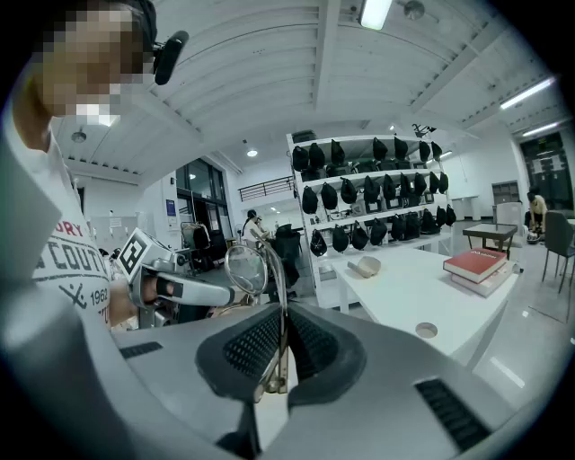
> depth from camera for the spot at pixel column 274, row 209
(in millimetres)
The spot at pixel column 274, row 209 sits about 5528 mm away.
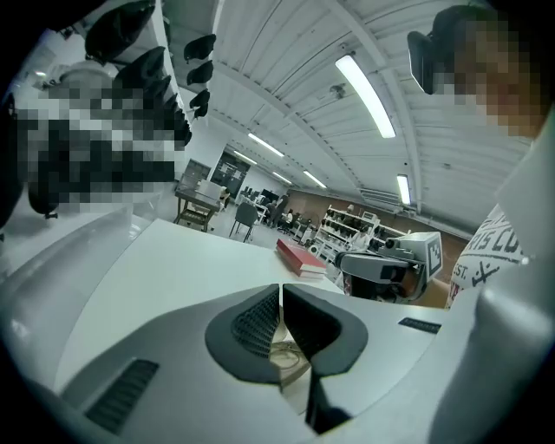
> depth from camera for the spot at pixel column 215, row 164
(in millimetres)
The spot at pixel column 215, row 164 sits about 4199 mm away.
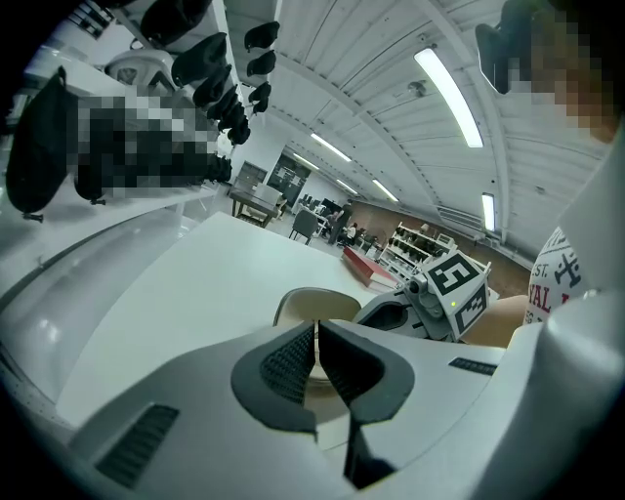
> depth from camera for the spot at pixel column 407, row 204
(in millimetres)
The spot at pixel column 407, row 204 sits about 4249 mm away.
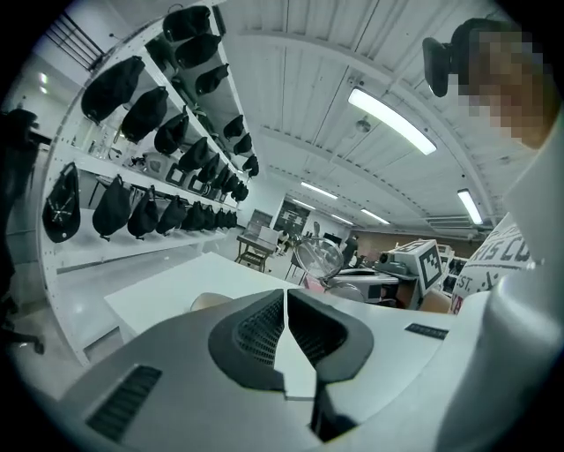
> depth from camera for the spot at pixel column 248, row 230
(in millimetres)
The spot at pixel column 248, row 230 sits about 4984 mm away.
